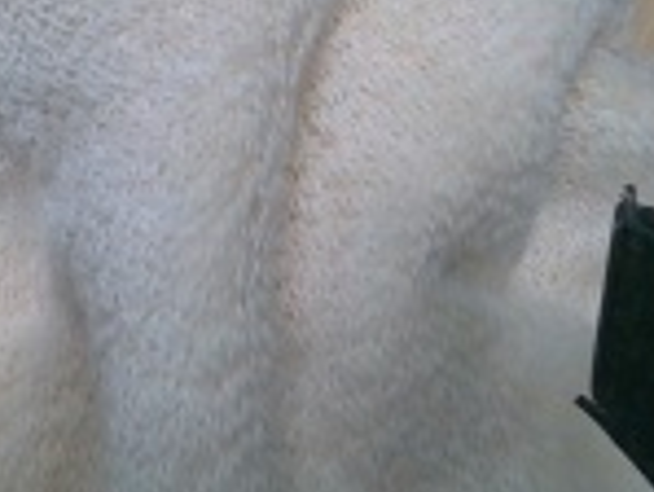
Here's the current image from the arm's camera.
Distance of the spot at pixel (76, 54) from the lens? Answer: approximately 11.5 centimetres
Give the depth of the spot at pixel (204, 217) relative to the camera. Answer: approximately 11.0 centimetres
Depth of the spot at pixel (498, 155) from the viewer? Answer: approximately 12.2 centimetres
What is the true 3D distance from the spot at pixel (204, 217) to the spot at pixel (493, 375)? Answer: approximately 4.5 centimetres
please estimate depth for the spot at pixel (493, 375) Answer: approximately 12.9 centimetres
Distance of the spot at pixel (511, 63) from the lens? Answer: approximately 12.3 centimetres
